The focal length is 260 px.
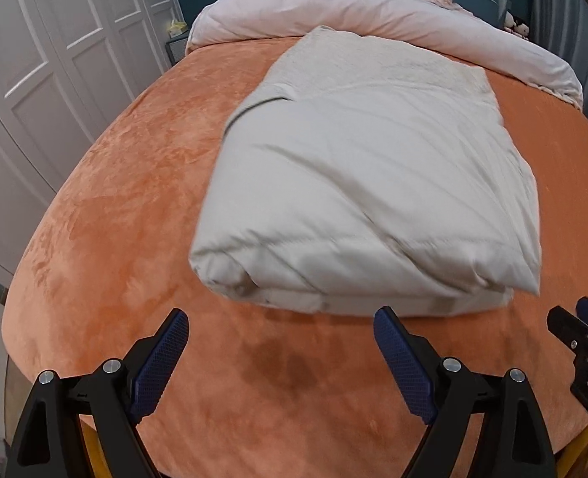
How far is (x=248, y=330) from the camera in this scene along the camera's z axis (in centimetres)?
19.4

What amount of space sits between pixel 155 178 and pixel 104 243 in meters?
0.114

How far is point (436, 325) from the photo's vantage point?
17.8cm

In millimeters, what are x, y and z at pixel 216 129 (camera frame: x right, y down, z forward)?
(-117, -170, 364)

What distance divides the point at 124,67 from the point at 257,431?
171.8 cm

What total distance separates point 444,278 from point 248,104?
0.176 m

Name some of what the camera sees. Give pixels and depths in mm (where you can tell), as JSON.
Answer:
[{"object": "large pale grey-white garment", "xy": [363, 179], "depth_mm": 117}, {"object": "pinkish-white duvet", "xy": [363, 14]}, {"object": "orange bed cover", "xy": [131, 195], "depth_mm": 300}]

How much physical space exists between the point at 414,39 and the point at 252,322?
90.4cm

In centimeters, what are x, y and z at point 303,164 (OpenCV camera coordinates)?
(0.5, -3.7, 12.8)

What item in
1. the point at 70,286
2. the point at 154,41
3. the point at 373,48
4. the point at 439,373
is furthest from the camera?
the point at 154,41

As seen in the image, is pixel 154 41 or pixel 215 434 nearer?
pixel 215 434

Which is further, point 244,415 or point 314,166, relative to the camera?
point 244,415

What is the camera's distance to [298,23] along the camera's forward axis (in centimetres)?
65.0

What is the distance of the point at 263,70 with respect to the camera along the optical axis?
0.499 meters

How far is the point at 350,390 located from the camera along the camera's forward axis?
161 millimetres

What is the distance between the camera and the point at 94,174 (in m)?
0.349

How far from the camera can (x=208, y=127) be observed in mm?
371

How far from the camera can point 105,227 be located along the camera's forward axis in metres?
0.273
